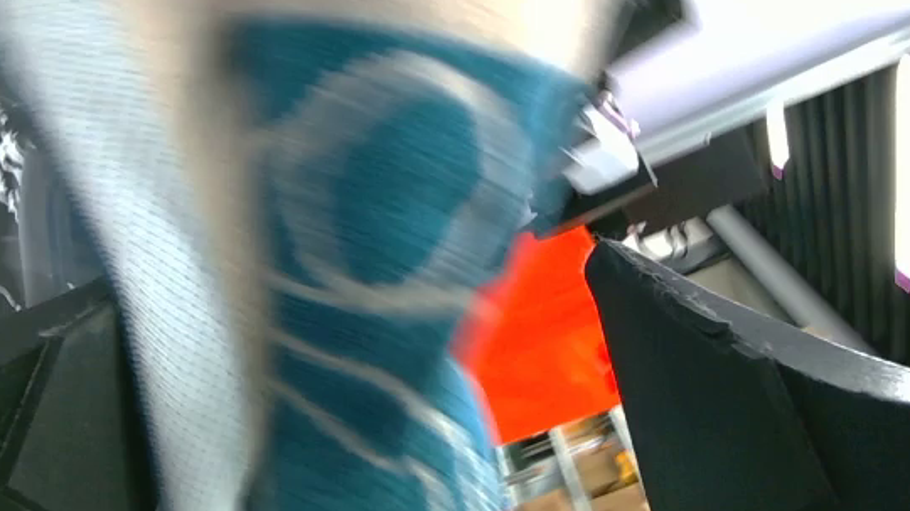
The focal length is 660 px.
**Question:** Which way is the cloth at (299, 4) from the gripper, left or right? Format: JSON
**Answer:** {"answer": "left"}

**Question:** What's the along-axis gap between the gripper tips and the cloth at (299, 4)? [metres] Format: JSON
**Answer:** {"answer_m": 0.008}

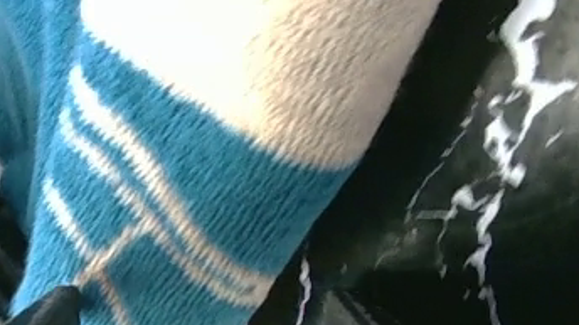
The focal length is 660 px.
**Question:** What's the along-axis gap between the gripper tips and the cloth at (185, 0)? [metres] Format: JSON
**Answer:** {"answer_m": 0.013}

